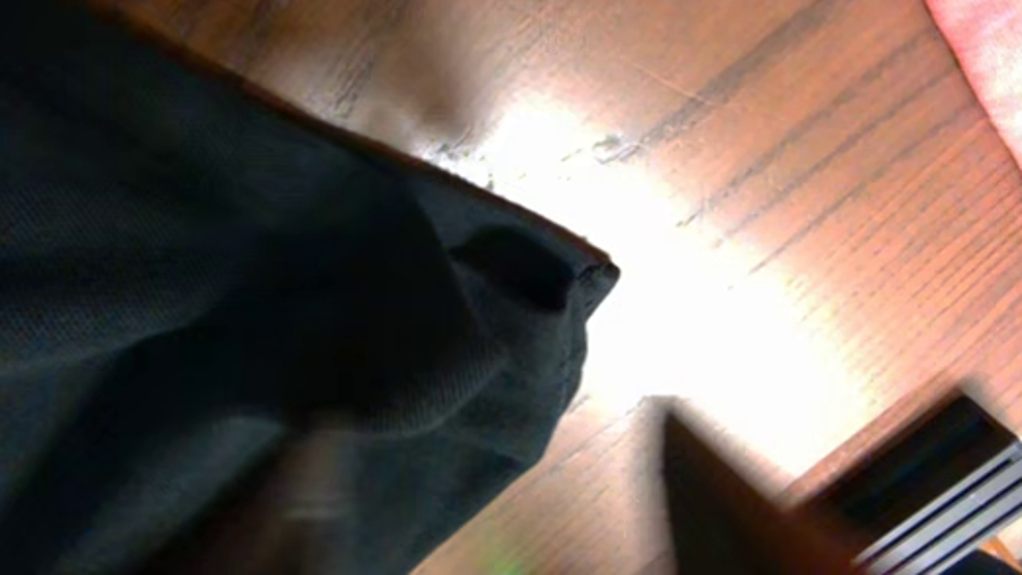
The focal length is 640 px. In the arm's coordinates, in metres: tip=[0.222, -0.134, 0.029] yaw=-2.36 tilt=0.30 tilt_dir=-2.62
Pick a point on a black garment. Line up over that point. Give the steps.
Black garment: pixel (173, 273)
Where the gripper would land: (458, 374)
Offset right in the image ≈ -0.045 m
Offset up in the image ≈ 0.017 m
Image right, in the arm's axes = (cos(yaw), sin(yaw)) = (cos(-2.36), sin(-2.36)) = (-0.710, -0.704)
Image up, in the arm's axes = (-sin(yaw), cos(yaw)) = (0.704, -0.710)
Move = offset right × image right + offset up × image up = -0.045 × (-0.710, -0.704) + 0.017 × (0.704, -0.710) = (0.044, 0.020) m
New position = tip + move = (0.222, -0.134) + (0.044, 0.020) = (0.266, -0.114) m
Length of the move = √(0.044² + 0.020²) = 0.048 m
Lined up to begin with (within 0.02 m)? 0.048 ≥ 0.02, so no
